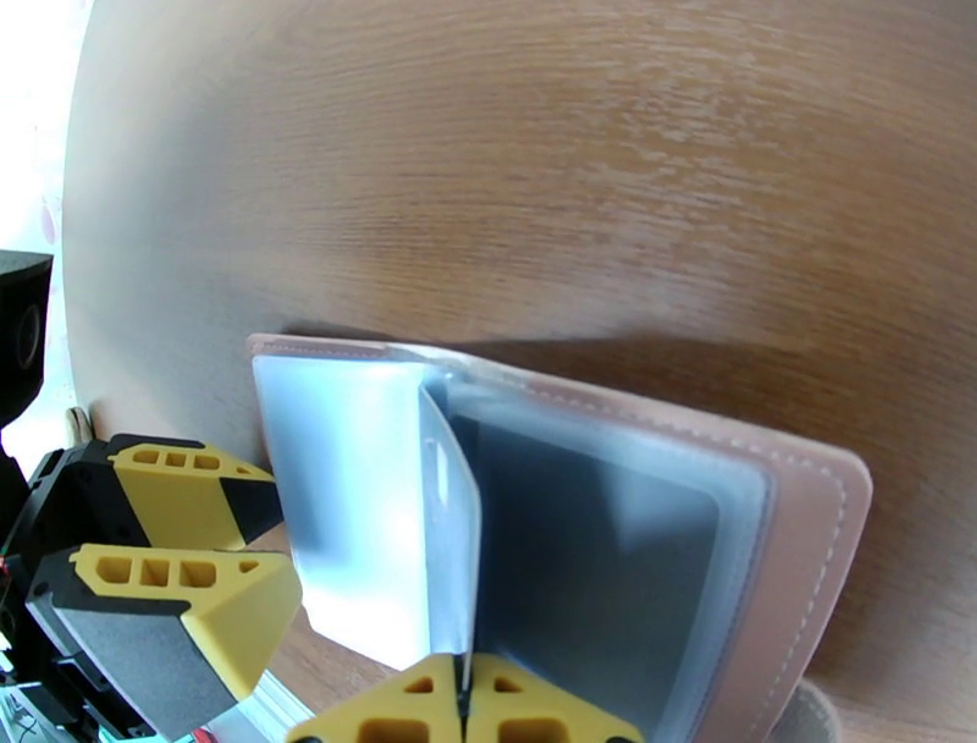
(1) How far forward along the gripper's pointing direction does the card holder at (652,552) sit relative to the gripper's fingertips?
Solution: 0.6 cm
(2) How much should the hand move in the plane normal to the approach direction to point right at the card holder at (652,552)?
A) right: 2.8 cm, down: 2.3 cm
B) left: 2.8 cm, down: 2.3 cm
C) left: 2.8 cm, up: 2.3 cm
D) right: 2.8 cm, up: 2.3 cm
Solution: D)
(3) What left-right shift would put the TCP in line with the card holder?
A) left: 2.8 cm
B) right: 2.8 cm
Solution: B)
